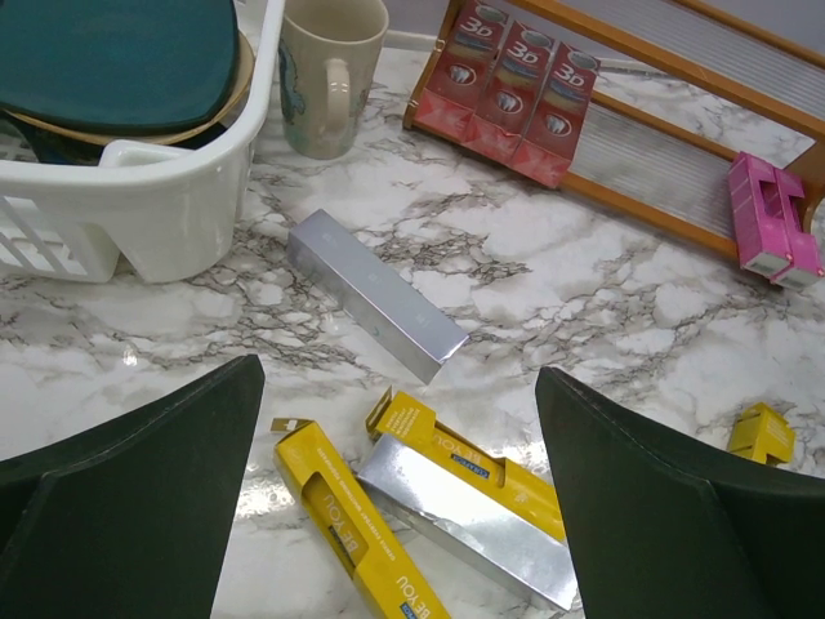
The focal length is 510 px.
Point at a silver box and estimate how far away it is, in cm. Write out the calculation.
Location: (405, 323)
Edges: (295, 226), (446, 359)
Size in pixels = √((446 − 295)² + (359 − 226)²) = 201 px
Real size ≈ 16.6 cm
Distance from the camera = focal length × real size ÷ size in pixels = 510 × 16.6 ÷ 201 = 42.1 cm
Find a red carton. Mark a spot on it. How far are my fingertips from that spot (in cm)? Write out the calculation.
Where the fingertips would meet: at (394, 379), depth ≈ 14.9 cm
Red carton: at (543, 157), depth ≈ 51.2 cm
Ahead = object depth − fingertip depth = 51.2 − 14.9 = 36.3 cm
Right of the fingertips ≈ 13.6 cm
Down from the fingertips ≈ -17.9 cm
Total distance = √(ahead² + right² + down²) = √(36.3² + 13.6² + (-17.9)²) = 42.7 cm
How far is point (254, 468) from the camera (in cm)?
36.7
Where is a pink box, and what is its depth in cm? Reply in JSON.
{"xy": [763, 244], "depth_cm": 53.0}
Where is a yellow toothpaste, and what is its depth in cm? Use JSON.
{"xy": [400, 415], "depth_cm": 37.5}
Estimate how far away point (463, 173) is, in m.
0.55
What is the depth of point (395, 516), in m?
0.37
